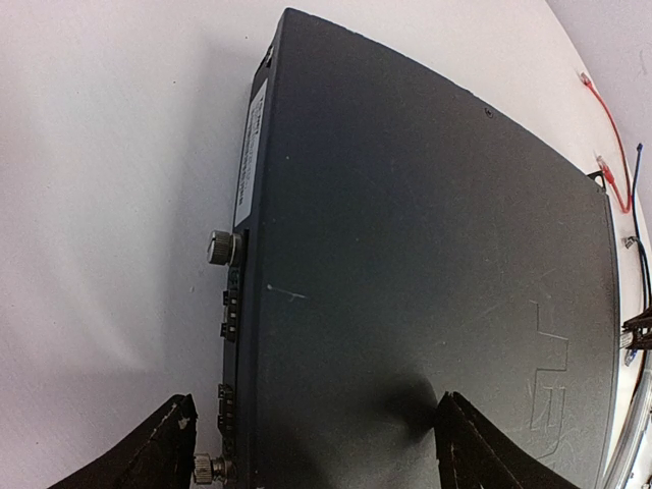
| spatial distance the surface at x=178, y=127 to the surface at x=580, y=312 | 225 millimetres |
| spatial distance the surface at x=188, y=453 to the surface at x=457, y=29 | 313 millimetres |
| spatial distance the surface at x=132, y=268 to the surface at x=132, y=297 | 10 millimetres |
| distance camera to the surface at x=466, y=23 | 238 millimetres |
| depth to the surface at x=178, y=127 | 121 millimetres |
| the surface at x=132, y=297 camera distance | 104 millimetres |
